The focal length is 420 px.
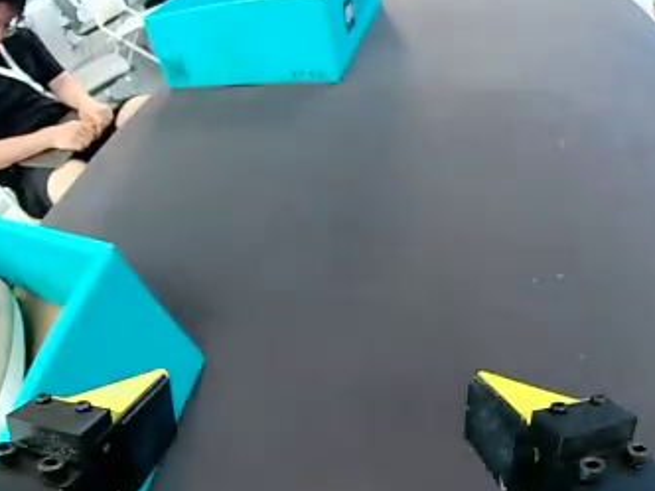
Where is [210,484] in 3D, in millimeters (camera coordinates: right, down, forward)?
(-82, 169, 252)

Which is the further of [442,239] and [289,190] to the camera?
[289,190]

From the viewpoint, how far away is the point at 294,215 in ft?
1.322

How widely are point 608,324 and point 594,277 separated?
47 mm

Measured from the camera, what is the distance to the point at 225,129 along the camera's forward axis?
52.5 centimetres

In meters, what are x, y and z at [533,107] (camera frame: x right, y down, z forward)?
(0.261, -0.171, 0.460)

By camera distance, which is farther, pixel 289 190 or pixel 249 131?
pixel 249 131

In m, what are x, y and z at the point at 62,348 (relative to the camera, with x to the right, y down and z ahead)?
(-0.136, 0.055, 0.179)

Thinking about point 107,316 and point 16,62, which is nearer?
point 107,316

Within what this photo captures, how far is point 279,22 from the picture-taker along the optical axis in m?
0.497

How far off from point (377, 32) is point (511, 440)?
0.710 m

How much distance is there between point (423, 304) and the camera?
32.1 cm

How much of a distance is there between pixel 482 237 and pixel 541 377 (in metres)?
0.136

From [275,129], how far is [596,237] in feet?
1.266

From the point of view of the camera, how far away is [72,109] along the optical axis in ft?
3.612

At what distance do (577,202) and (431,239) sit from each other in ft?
0.522

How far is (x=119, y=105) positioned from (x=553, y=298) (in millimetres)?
1226

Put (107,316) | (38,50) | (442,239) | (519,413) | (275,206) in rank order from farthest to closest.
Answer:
(38,50) → (275,206) → (442,239) → (107,316) → (519,413)

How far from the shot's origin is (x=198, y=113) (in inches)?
22.22

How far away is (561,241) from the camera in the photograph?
1.093 ft

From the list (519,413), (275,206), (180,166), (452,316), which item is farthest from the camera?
(180,166)

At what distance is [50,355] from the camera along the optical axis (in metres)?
0.172

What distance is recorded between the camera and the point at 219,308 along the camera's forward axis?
347 millimetres
